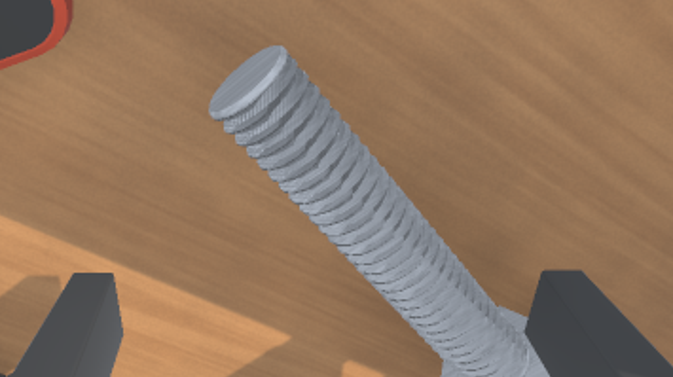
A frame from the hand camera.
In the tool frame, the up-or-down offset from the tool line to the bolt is 0.013 metres up.
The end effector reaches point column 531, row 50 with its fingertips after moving 0.046 metres right, 0.049 metres up and 0.028 metres forward.
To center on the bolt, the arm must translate right.
